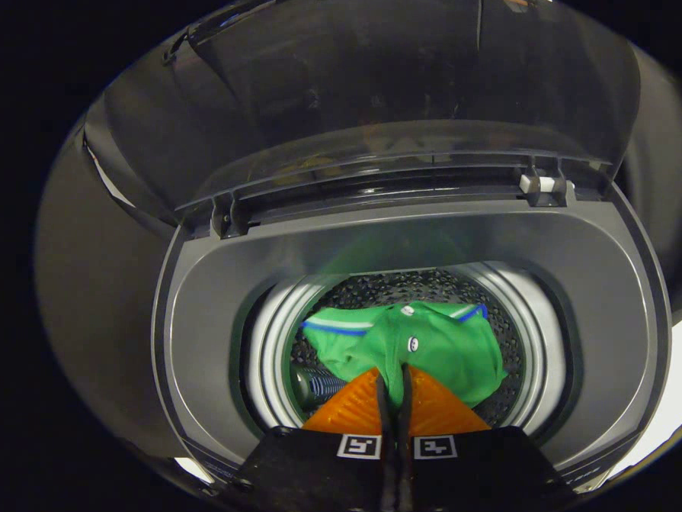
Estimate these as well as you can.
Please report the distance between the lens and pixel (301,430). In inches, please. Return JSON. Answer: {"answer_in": 2.6}
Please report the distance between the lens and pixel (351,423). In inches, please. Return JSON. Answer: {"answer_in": 3.1}
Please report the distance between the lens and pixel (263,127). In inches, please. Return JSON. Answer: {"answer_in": 5.3}
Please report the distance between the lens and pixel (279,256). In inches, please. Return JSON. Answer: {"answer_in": 7.3}
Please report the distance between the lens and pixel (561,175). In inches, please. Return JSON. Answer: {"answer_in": 4.2}
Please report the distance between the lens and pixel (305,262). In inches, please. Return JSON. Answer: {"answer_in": 7.5}
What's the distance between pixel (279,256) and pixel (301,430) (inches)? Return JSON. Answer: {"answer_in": 5.5}
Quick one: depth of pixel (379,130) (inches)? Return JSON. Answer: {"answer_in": 5.1}
